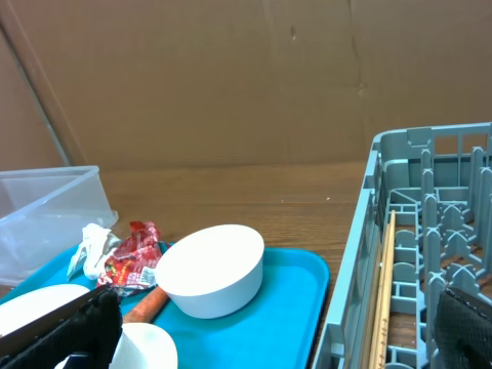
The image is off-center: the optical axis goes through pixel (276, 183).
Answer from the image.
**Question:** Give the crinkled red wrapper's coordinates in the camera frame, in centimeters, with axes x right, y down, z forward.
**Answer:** (-18.4, 10.4, 41.7)

